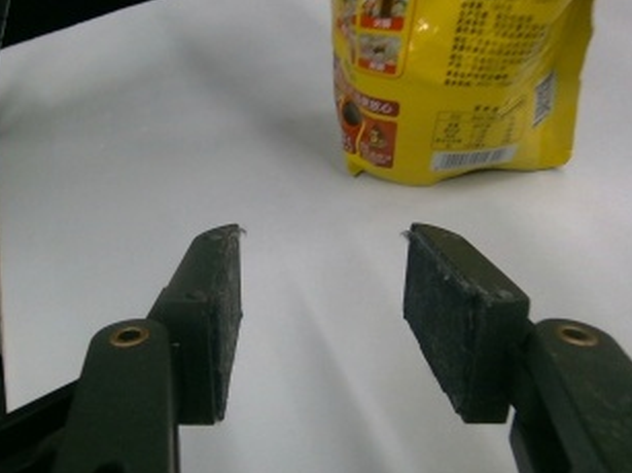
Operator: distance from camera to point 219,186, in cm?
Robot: About 22.1 centimeters
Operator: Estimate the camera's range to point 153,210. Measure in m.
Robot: About 0.215 meters
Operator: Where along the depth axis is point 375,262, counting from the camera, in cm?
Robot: About 18.8 centimeters
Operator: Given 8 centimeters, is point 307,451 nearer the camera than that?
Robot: No
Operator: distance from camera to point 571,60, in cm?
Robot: About 16.9 centimeters
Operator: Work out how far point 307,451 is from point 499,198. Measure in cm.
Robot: About 13.4 centimeters
